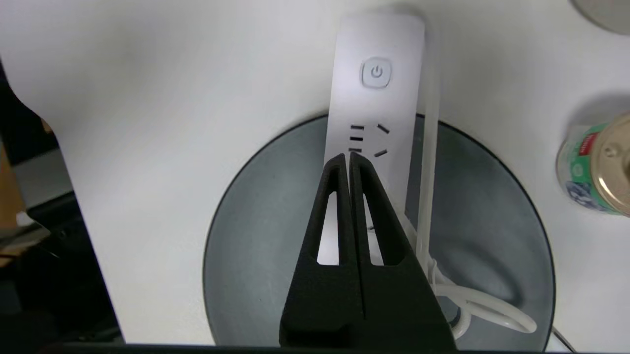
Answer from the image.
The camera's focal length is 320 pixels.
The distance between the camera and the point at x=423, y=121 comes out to 24 centimetres.
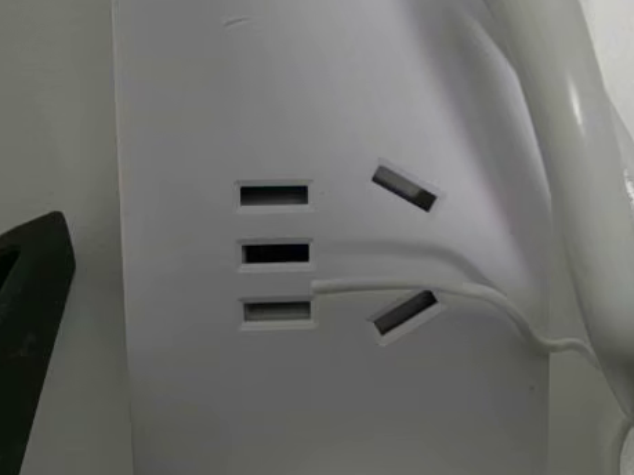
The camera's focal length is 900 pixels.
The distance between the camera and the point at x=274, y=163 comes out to 11 centimetres.
